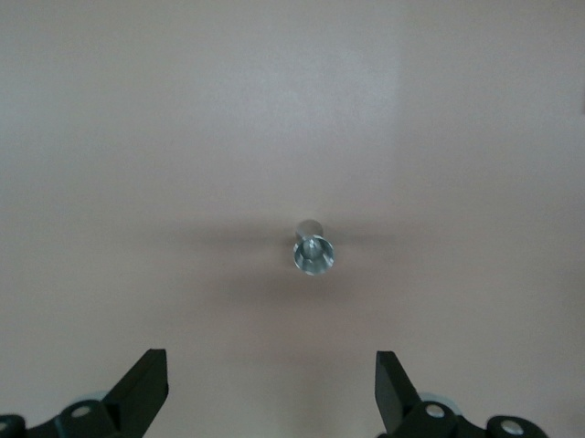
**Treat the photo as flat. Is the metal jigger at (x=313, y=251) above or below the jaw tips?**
above

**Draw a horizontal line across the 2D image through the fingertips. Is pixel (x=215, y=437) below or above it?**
below

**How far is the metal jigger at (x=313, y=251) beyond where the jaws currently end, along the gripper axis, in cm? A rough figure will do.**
28 cm

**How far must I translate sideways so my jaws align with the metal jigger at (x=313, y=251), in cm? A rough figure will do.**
right 3 cm

